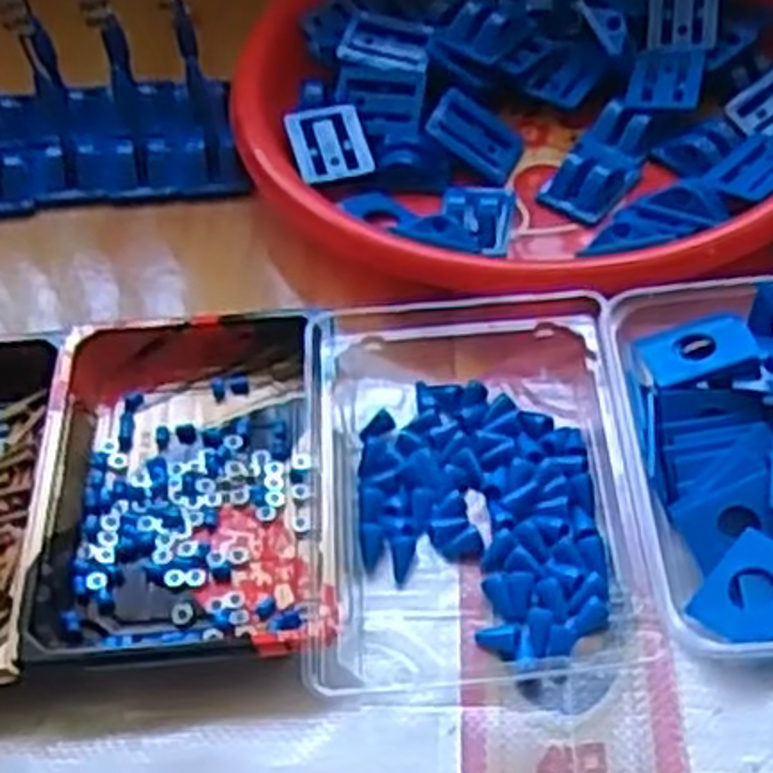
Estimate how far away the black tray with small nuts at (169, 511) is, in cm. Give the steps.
Opposite edges: (174, 322), (174, 656)
True span ≈ 12.6 cm
Span in the image = 656 - 322 = 334 px
Focal length ≈ 1190 px
Depth = focal length × true span / span in the image = 1190 × 12.6 / 334 = 44.9 cm
